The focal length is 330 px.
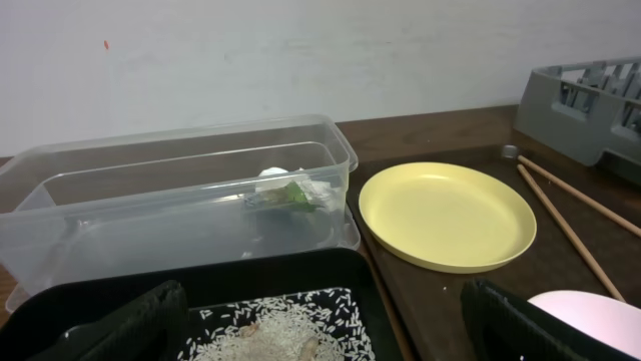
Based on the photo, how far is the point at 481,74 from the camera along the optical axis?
2.035 feet

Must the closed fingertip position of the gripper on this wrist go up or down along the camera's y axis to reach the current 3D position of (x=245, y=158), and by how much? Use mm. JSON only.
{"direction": "up", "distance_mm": 60}

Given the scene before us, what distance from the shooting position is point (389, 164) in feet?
1.48

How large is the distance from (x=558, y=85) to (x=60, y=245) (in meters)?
0.64

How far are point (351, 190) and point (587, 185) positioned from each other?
0.992 ft

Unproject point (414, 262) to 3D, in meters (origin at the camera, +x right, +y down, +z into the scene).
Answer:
(0.086, 0.077, 0.308)

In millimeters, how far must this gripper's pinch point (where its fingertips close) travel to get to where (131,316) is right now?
48

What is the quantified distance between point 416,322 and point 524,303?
0.21 metres

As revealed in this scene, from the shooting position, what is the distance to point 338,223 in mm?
326

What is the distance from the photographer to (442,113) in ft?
2.10

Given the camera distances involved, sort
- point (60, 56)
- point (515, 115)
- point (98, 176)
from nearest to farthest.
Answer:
point (98, 176) → point (60, 56) → point (515, 115)

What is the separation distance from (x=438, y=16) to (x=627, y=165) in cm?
35.4

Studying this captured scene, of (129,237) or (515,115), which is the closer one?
(129,237)

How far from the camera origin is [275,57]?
1.762ft

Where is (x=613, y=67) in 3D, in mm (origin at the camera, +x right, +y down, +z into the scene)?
(516, -201, 573)

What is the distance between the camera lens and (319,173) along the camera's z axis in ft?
0.90

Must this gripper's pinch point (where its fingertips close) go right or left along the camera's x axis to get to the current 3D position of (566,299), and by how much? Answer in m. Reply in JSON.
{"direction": "right", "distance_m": 0.170}

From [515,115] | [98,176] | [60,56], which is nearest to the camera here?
[98,176]

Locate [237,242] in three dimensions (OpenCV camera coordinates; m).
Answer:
(-0.077, 0.055, 0.294)

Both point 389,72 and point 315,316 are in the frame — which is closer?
point 315,316

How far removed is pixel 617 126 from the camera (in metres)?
0.42

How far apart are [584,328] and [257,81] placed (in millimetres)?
515

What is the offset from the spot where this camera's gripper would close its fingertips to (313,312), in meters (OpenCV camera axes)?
(-0.007, 0.075, 0.173)

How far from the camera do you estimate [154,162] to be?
362mm

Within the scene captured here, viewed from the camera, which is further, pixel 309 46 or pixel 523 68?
pixel 523 68

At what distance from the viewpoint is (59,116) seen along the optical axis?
1.703ft

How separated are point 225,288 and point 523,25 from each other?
2.174 feet
